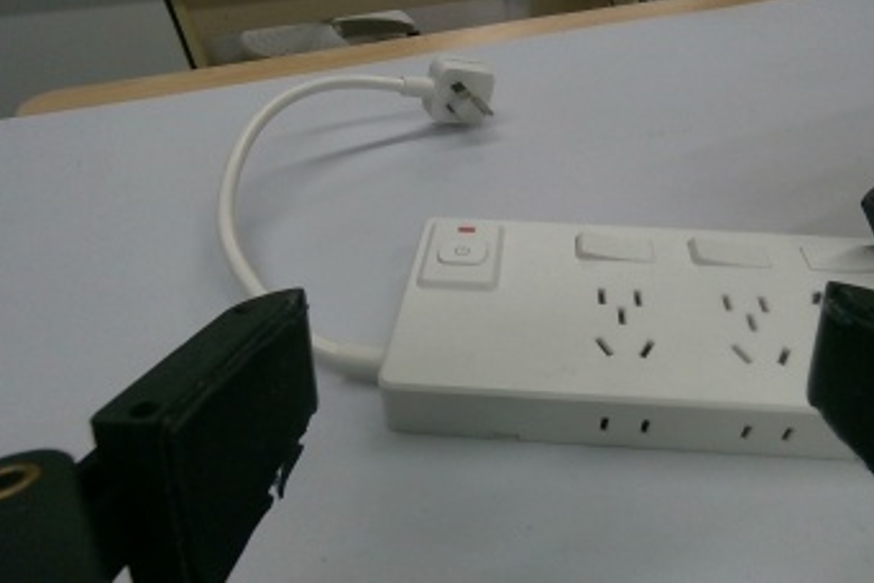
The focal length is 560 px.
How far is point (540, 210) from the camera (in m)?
0.273
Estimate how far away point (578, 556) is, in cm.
15.4
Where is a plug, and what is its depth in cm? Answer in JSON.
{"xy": [463, 77], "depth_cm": 31.2}
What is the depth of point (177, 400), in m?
0.062
